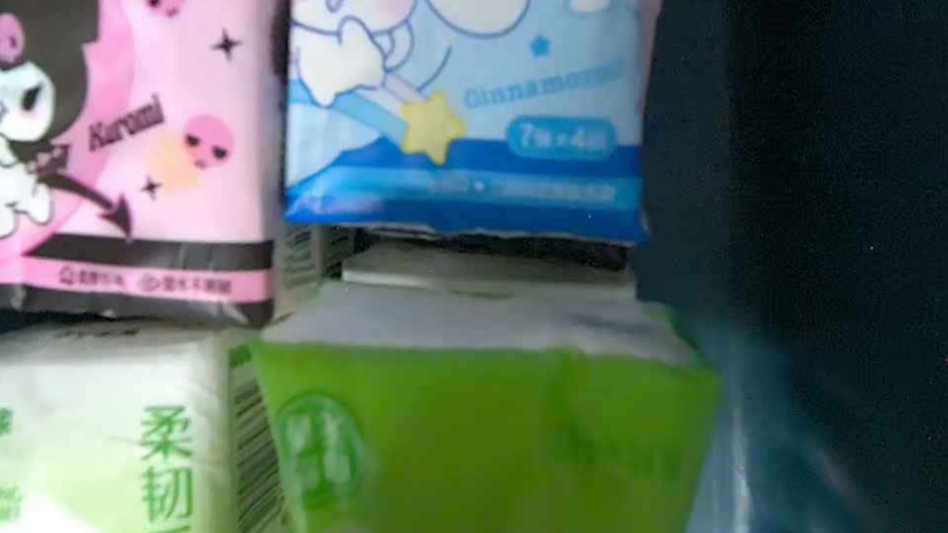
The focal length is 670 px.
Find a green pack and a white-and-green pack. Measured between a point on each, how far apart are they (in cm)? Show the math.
Green pack: pixel (491, 434), depth ≈ 7.4 cm
White-and-green pack: pixel (114, 450), depth ≈ 10.1 cm
Difference in the image plane ≈ 5.7 cm
Depth difference = 10.1 − 7.4 = 2.7 cm
Total distance = √(difference in the image plane² + depth difference²) = √(5.7² + 2.7²) = 6.3 cm
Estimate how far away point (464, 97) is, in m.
0.093
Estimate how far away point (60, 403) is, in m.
0.102
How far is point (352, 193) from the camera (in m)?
0.095
